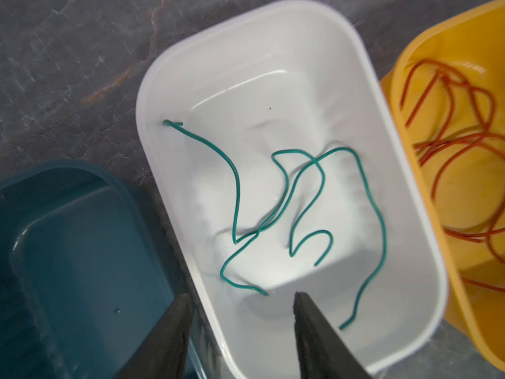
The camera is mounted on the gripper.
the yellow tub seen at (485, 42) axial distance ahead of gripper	15.9 centimeters
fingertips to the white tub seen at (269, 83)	18.2 centimeters
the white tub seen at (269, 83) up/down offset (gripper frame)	up by 7.9 centimeters
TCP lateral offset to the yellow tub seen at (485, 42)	right by 22.4 centimeters
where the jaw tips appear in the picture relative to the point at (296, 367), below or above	above
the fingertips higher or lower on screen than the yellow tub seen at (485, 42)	lower
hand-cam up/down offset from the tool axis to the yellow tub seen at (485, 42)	up by 11.0 centimeters
